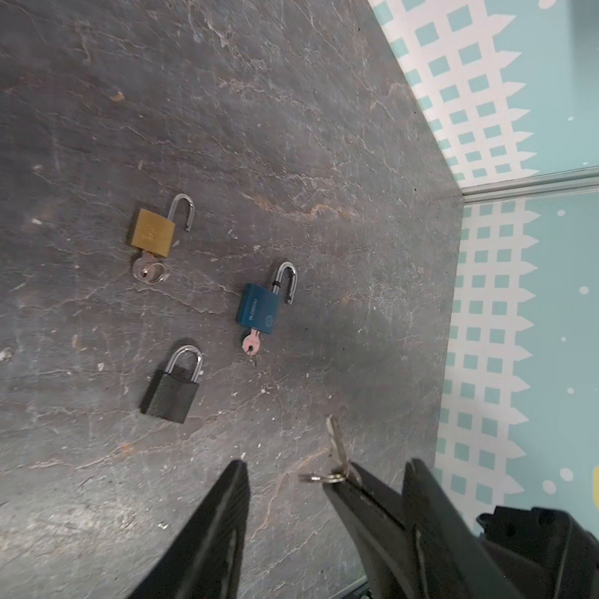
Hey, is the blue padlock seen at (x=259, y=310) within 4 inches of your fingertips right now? nope
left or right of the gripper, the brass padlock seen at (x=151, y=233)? left
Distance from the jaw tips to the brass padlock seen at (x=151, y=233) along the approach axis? 6.2 inches
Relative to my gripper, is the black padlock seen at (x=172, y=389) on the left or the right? left
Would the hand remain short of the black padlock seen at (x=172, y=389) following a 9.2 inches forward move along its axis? nope
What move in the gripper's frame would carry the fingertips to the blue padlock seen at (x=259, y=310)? left 2.1 inches / down 2.4 inches / forward 7.7 inches
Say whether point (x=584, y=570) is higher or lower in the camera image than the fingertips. lower
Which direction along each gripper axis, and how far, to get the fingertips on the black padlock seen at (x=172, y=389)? left 4.1 inches / down 3.0 inches / forward 4.8 inches
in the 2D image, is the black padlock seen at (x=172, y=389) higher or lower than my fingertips higher
